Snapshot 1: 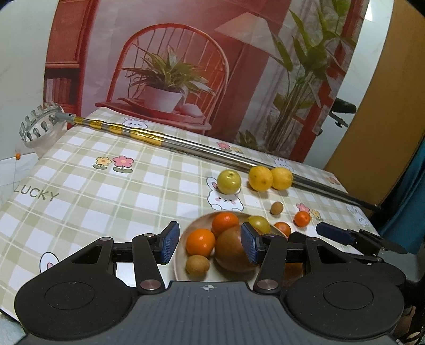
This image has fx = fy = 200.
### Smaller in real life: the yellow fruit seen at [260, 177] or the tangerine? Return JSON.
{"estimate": "tangerine"}

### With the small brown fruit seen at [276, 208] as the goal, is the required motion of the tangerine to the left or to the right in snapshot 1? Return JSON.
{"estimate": "right"}

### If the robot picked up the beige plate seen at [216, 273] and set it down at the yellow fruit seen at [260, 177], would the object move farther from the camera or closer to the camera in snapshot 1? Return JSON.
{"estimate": "farther"}

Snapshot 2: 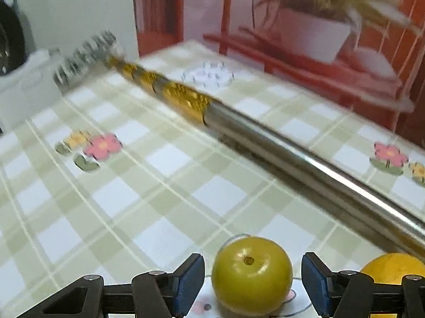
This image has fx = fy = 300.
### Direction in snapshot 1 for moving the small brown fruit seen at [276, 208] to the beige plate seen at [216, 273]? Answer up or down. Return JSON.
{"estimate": "down"}

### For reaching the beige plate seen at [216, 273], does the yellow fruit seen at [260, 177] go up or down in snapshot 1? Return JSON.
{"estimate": "down"}

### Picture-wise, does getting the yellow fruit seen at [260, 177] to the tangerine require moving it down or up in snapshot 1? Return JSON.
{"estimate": "down"}

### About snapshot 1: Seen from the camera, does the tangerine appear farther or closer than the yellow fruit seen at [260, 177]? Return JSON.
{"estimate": "closer"}

